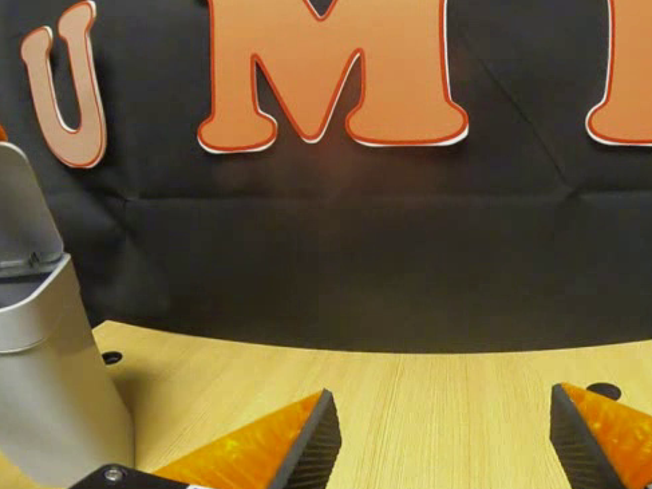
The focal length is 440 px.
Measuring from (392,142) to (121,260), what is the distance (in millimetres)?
536

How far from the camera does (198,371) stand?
25.92 inches

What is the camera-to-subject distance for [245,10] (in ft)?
1.565

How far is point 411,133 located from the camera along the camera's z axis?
496 mm

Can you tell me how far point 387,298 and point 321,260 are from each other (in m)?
0.114

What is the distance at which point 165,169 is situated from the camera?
60.9 cm

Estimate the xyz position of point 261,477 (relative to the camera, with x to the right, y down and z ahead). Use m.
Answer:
(-0.021, 0.071, 0.099)

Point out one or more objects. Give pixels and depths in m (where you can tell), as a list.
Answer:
- white bin (18, 359)
- wooden table (439, 386): 0.579 m

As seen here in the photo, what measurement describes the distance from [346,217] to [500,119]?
0.248m

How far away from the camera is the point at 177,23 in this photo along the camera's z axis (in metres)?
0.512

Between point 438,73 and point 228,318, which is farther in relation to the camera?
point 228,318

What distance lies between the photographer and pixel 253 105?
1.735 ft

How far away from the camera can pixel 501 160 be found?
489 millimetres

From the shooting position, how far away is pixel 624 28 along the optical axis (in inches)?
14.68

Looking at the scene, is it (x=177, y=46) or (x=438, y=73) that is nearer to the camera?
(x=438, y=73)

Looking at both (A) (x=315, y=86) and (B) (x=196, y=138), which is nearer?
(A) (x=315, y=86)

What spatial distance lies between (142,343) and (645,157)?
896 millimetres

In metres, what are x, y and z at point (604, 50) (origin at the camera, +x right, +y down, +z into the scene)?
(0.333, -0.274, 0.394)
